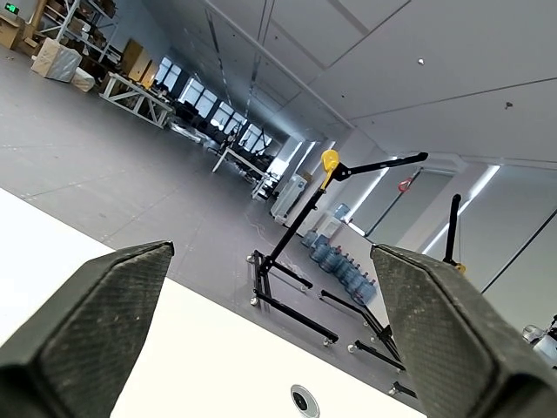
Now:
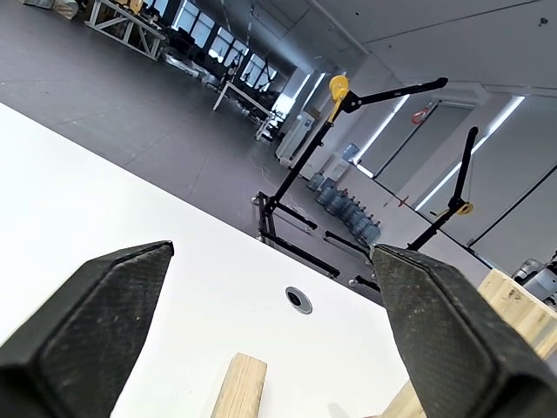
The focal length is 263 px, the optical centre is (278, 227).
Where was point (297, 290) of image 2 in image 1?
[303, 389]
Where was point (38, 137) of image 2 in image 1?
[55, 235]
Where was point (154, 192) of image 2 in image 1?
hidden
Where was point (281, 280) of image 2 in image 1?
[286, 378]
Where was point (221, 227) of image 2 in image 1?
[225, 317]
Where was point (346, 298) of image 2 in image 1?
[353, 391]
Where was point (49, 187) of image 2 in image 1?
hidden
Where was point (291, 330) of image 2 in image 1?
out of view
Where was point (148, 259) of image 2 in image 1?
on the gripper
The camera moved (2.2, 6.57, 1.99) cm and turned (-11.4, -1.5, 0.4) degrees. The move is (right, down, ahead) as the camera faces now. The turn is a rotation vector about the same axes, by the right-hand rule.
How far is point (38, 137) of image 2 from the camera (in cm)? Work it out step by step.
Match in image 1: (55, 235)
Lens distortion: small
Corrected for the turn = (55, 235) rotated by (11.4, 1.5, -0.4) degrees = (64, 184)
Disparity in y = 184 - 137 = 47 px
Pixels from centre = 184 - 227 = -43 px
Depth = (focal length * move down - pixels from centre * move ahead) / disparity = (263 * 6.57 - (-43) * 1.99) / 47 = (1727.91 - (-85.57)) / 47 = 1813.48 / 47 = 38.6 cm
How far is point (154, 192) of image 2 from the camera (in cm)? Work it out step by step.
Match in image 1: hidden, so can't triangulate
Depth by eye ≈ 45.0 cm
